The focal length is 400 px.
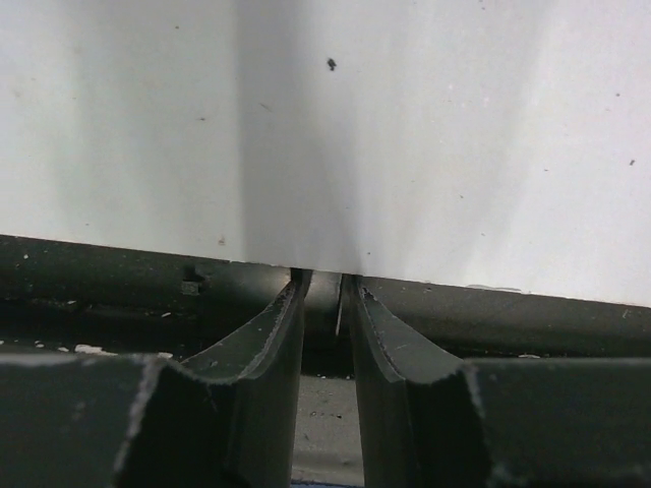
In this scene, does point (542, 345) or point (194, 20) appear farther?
point (542, 345)

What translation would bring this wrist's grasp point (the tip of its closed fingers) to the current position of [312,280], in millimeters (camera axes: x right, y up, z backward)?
(-5, 5, 7)

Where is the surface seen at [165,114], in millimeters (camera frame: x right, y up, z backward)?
(-46, 37, -111)

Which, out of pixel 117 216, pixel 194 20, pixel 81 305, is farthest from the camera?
pixel 81 305

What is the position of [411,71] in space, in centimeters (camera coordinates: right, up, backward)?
(2.2, 4.7, -10.6)

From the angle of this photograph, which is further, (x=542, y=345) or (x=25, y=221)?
(x=542, y=345)

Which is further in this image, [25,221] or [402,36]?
[25,221]

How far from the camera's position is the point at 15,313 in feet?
0.478

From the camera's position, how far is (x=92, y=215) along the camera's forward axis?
12.4cm

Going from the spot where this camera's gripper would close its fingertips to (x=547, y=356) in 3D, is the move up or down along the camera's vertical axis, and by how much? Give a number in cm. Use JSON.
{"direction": "down", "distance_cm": 2.7}

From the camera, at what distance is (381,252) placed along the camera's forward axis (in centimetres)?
12.9

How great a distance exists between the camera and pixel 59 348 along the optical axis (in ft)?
0.465

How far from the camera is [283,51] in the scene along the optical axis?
0.104 meters

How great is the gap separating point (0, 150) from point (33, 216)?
0.068ft

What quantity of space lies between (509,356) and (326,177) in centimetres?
10.4

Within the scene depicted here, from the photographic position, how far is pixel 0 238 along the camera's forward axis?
135 mm

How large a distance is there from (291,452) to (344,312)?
5.1 centimetres

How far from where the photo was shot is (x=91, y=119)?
0.112 meters

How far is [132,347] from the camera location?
0.144 metres

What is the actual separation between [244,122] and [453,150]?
0.060 meters

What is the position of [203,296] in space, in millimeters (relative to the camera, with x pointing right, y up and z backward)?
(-45, -18, -143)

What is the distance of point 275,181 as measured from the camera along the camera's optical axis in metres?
0.119

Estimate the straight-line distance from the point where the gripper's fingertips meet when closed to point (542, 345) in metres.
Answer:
0.087

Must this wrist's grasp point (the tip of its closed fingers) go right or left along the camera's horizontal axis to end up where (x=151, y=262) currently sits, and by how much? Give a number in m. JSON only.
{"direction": "left", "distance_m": 0.061}

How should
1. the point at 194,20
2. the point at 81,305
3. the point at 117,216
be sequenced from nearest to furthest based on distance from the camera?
the point at 194,20 → the point at 117,216 → the point at 81,305

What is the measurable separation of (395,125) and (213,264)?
2.97 inches
